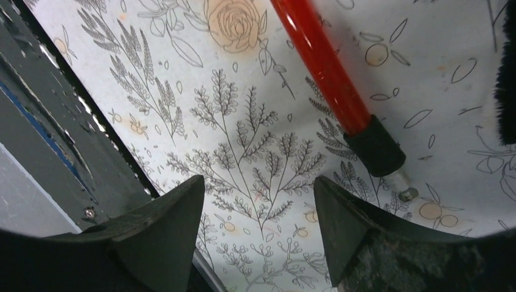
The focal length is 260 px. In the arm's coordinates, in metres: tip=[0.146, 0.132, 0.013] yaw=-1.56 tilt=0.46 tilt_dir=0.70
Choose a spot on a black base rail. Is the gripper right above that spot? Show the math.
Black base rail: at (55, 152)
Where the gripper would land: (265, 169)
Error right in the picture ≈ -0.175 m
Error up in the picture ≈ -0.015 m (measured in the arm's xy plane; from this camera angle, the point appears above the landing spot)
Picture right, in the arm's axes = (cos(yaw), sin(yaw)) = (cos(-1.56), sin(-1.56)) = (0.011, -1.000)
Picture up, in the arm's axes = (-sin(yaw), cos(yaw)) = (1.000, 0.011)
Move = error right * picture right + error up * picture up = -0.175 * (0.011, -1.000) + (-0.015) * (1.000, 0.011) = (-0.017, 0.175) m
New position = tip + move = (0.146, 0.132) + (-0.017, 0.175) = (0.129, 0.307) m
Length of the move = sqrt((-0.017)^2 + 0.175^2) = 0.176 m
Lined up (within 0.02 m)? 0.176 >= 0.02, so no
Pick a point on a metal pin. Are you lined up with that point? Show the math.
Metal pin: at (406, 194)
Where the gripper would land: (265, 169)
Error right in the picture ≈ 0.078 m
Error up in the picture ≈ 0.000 m
Picture right, in the arm's axes = (cos(yaw), sin(yaw)) = (cos(-1.56), sin(-1.56)) = (0.011, -1.000)
Picture up, in the arm's axes = (-sin(yaw), cos(yaw)) = (1.000, 0.011)
Move = error right * picture right + error up * picture up = 0.078 * (0.011, -1.000) + 0.000 * (1.000, 0.011) = (0.001, -0.078) m
New position = tip + move = (0.146, 0.132) + (0.001, -0.078) = (0.147, 0.054) m
Length of the move = sqrt(0.001^2 + (-0.078)^2) = 0.078 m
Lined up (within 0.02 m)? 0.078 >= 0.02, so no
